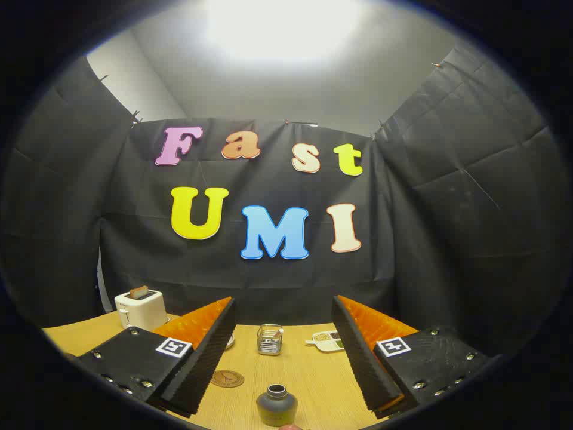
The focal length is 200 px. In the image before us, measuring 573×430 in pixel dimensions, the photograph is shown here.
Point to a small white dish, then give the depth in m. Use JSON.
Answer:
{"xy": [329, 344], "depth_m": 0.501}

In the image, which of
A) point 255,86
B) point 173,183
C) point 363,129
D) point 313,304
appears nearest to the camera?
point 313,304

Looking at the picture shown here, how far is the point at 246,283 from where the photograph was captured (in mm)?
855

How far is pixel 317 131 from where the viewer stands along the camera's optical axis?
1.17 m

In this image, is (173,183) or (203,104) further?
(203,104)

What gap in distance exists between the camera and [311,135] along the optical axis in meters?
1.16

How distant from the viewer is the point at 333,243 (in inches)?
36.25

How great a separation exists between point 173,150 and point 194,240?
2.418 ft

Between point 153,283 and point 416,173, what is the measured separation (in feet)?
4.92

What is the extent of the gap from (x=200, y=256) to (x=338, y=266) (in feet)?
2.24

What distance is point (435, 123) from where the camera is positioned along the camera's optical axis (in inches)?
24.36

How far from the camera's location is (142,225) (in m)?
0.91

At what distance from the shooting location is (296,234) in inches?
37.12

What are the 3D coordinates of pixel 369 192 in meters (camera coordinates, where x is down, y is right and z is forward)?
(-0.146, 0.460, 1.010)

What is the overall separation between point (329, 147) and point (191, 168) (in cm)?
84.9

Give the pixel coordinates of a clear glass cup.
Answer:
(270, 339)

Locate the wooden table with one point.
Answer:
(313, 375)

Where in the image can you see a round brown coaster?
(227,379)

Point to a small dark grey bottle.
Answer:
[277,405]

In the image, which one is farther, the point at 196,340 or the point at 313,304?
the point at 313,304

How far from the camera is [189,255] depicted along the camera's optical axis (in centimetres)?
88.0

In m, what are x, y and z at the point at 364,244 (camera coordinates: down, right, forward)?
(0.167, 0.395, 0.918)

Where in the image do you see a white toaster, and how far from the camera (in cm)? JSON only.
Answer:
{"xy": [142, 309], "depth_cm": 46.2}
